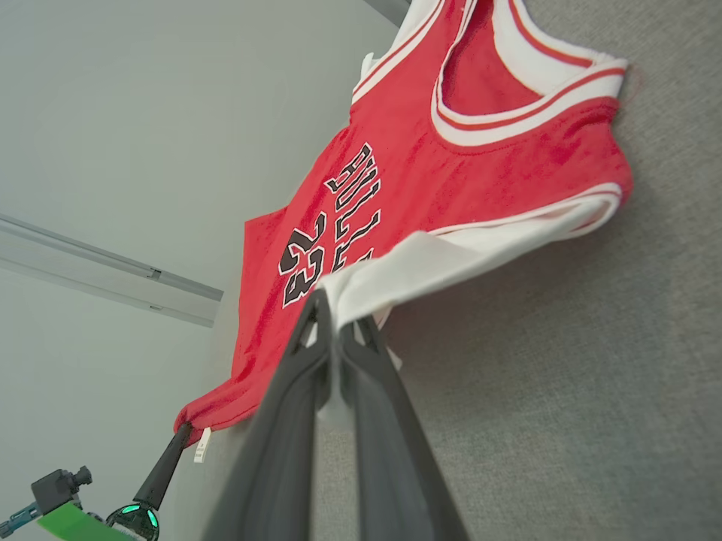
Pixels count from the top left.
The distance from the camera to the spot at pixel (681,58) comes out to 0.14 m.
The spot at pixel (106,107) sits 0.69 m from the camera.
Of the spot at pixel (184,380) and the spot at pixel (637,261), the one in front from the camera's view is the spot at pixel (637,261).
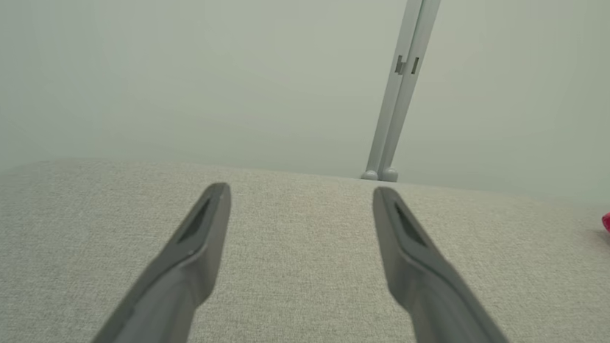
The distance from the camera to the spot at pixel (105,263) comes out to 0.28 m.
The spot at pixel (522,310) sits 0.30 m from the camera.
Of the spot at pixel (10,4) and the spot at pixel (484,138), the one in front from the camera's view is the spot at pixel (10,4).
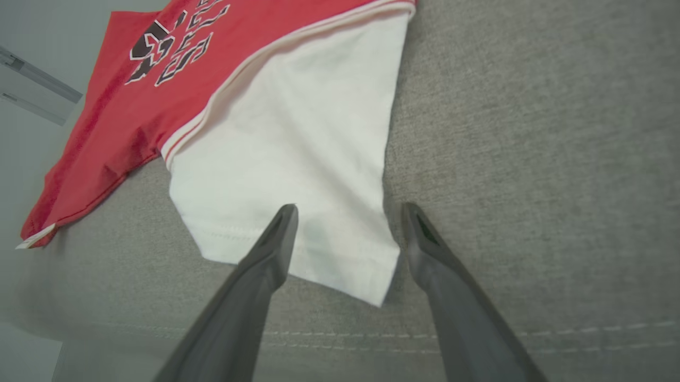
The distance from the camera to the spot at pixel (515,206) comes out to 0.08 m.
The spot at pixel (447,39) sits 0.11 m from the camera.
Of the spot at pixel (615,361) and the spot at pixel (297,314), the one in front from the camera's view is the spot at pixel (615,361).
